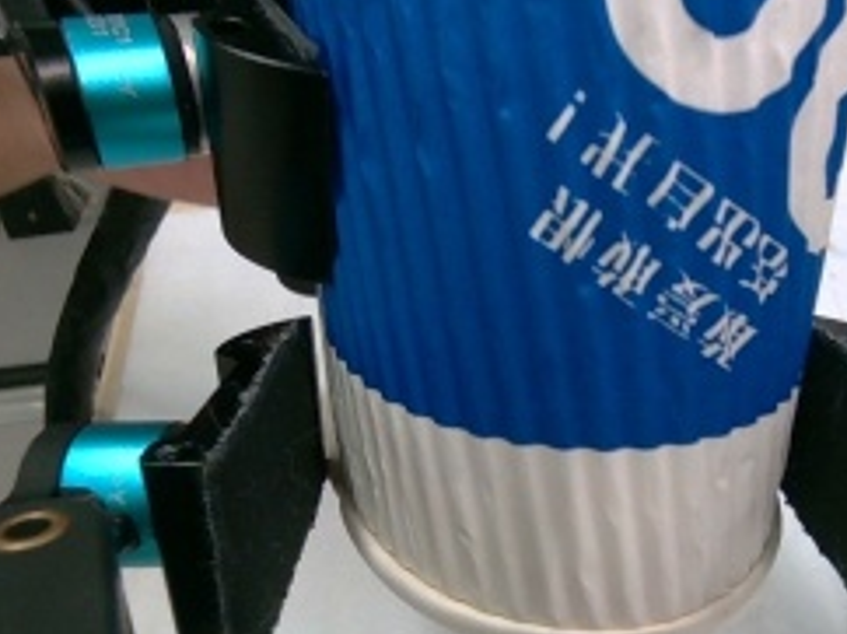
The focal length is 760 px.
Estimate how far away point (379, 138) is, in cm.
7.5
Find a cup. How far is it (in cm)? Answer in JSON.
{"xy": [589, 138], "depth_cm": 7.1}
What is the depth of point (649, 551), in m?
0.087
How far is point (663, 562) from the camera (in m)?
0.090
